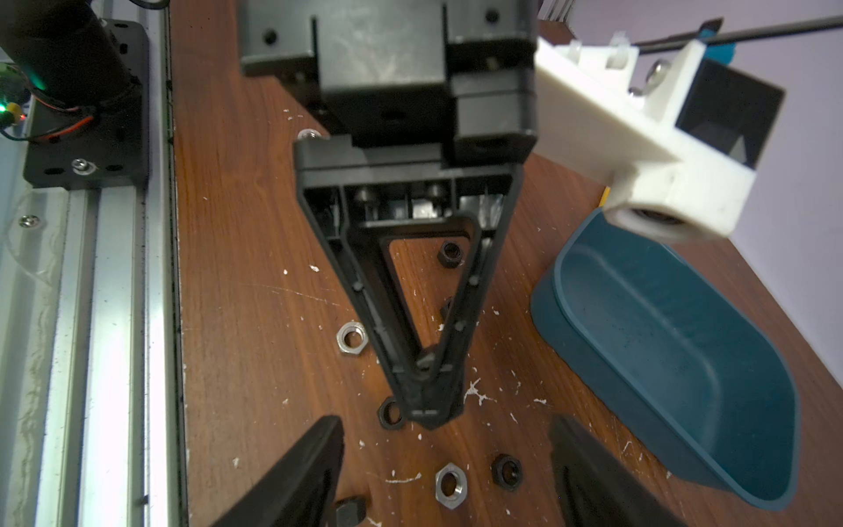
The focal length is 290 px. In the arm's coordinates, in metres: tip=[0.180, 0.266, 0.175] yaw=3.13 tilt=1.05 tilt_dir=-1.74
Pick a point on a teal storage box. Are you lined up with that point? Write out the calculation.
Teal storage box: at (660, 344)
Spot straight below the gripper: (384, 453)
Error right in the image ≈ 0.301 m
Error up in the image ≈ 0.105 m
Image right, in the arm's axes = (cos(yaw), sin(yaw)) = (cos(3.13), sin(3.13)) = (-1.000, 0.012)
Image up, in the arm's axes = (-sin(yaw), cos(yaw)) = (-0.012, -1.000)
Move = error right × image right + error up × image up = 0.301 × (-1.000, 0.012) + 0.105 × (-0.012, -1.000) = (-0.302, -0.101) m
Target = tip + move = (0.180, 0.266) + (-0.302, -0.101) = (-0.122, 0.165) m
Length of the move = √((-0.302)² + (-0.101)²) = 0.318 m
Lined up (within 0.02 m)? 0.318 ≥ 0.02, so no
